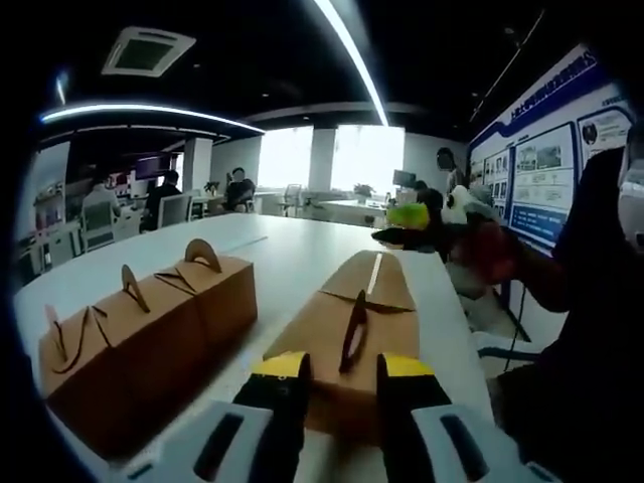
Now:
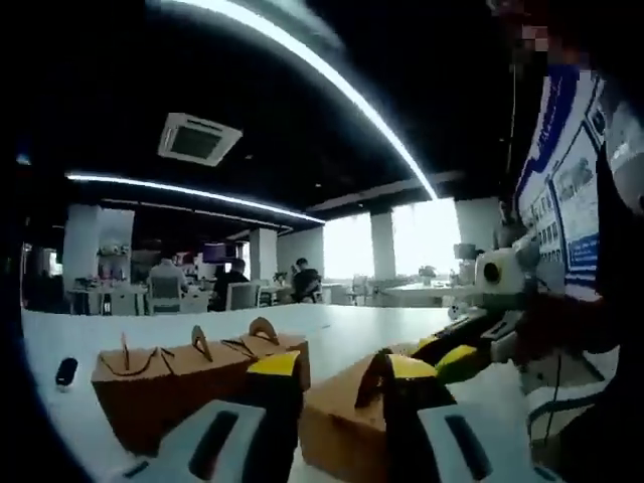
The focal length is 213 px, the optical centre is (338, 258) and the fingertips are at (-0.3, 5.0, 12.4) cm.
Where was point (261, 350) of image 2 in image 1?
[201, 282]
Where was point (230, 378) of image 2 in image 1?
[174, 329]
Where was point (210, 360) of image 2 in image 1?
[146, 310]
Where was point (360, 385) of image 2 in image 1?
[343, 350]
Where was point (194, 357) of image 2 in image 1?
[128, 309]
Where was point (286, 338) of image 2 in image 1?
[228, 262]
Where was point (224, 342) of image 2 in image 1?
[158, 276]
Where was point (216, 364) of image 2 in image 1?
[154, 316]
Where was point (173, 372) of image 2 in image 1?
[110, 344]
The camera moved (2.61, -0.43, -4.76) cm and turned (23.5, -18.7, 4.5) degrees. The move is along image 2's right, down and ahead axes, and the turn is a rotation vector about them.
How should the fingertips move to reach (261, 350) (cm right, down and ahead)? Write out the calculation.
In image 1: (201, 282)
Lens distortion: too large to triangulate
Estimated depth ≈ 23.3 cm
Right of the camera ≈ -9.5 cm
Down from the camera ≈ 11.4 cm
Offset = (right, down, depth) - fingertips = (-9.5, 11.4, 23.3) - (-0.3, 5.0, 12.4) = (-9.2, 6.4, 10.9) cm
Is that point where the fingertips would close? no
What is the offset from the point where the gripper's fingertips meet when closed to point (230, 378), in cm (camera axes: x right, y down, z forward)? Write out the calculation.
In image 1: (174, 329)
Lens distortion: too large to triangulate
Estimated depth ≈ 18.1 cm
Right of the camera ≈ -11.5 cm
Down from the camera ≈ 12.9 cm
Offset = (right, down, depth) - fingertips = (-11.5, 12.9, 18.1) - (-0.3, 5.0, 12.4) = (-11.2, 7.9, 5.7) cm
Is that point where the fingertips would close? no
